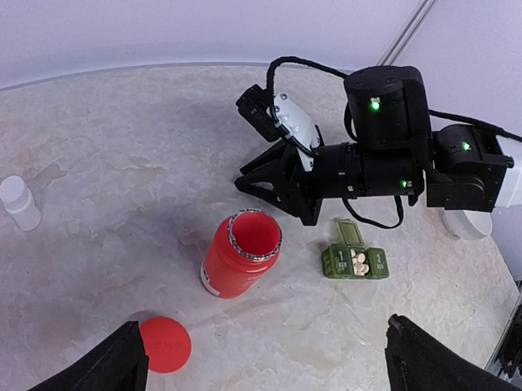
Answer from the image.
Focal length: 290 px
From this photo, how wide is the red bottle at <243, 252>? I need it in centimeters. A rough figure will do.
5 centimeters
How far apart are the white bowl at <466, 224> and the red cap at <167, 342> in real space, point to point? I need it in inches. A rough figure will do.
19 inches
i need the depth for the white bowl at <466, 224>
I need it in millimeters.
408 millimeters
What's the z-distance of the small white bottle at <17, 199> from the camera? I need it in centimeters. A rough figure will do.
20 centimeters
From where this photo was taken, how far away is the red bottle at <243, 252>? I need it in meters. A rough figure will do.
0.20 meters
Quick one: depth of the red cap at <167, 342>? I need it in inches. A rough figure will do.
9 inches
